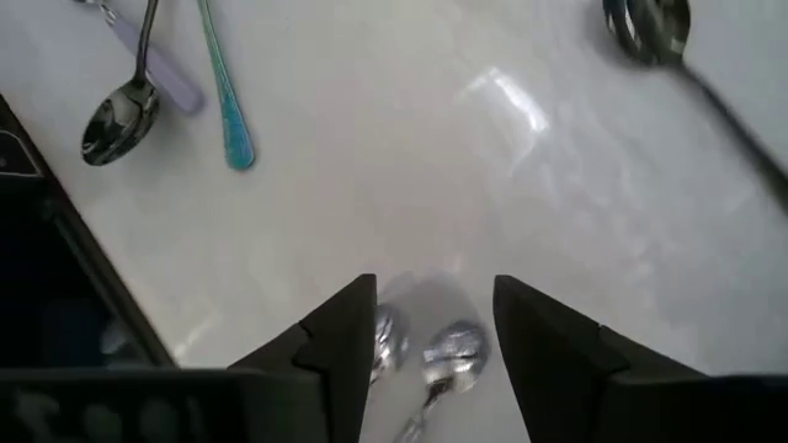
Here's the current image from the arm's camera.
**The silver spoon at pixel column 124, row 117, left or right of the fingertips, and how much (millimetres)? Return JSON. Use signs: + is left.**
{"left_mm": 185}

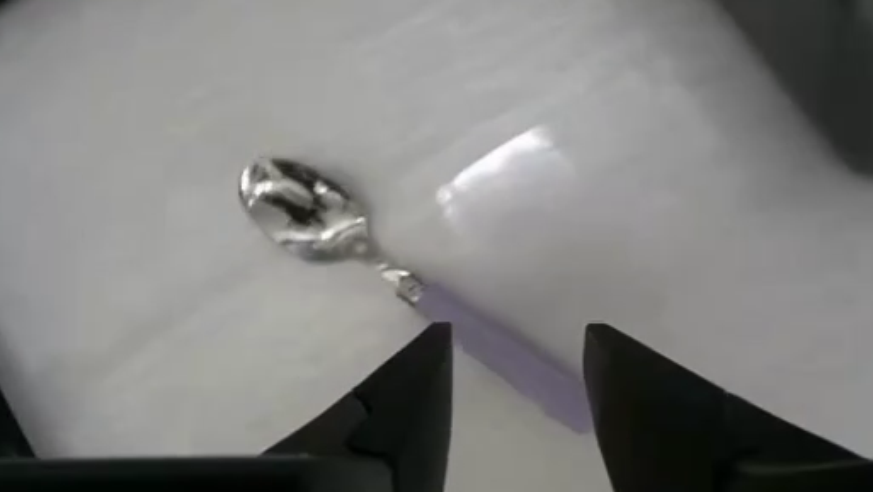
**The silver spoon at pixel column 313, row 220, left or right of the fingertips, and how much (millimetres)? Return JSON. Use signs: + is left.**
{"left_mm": 69}

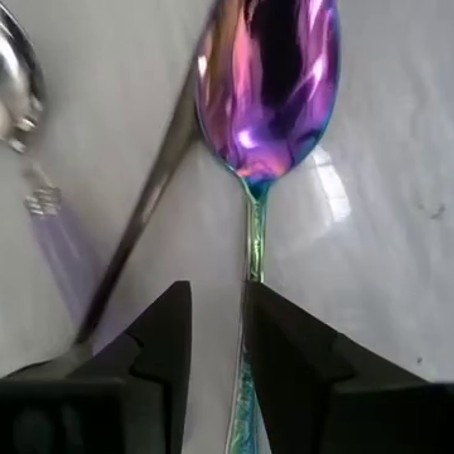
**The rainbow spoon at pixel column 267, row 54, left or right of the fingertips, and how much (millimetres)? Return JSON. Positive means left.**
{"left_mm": -16}

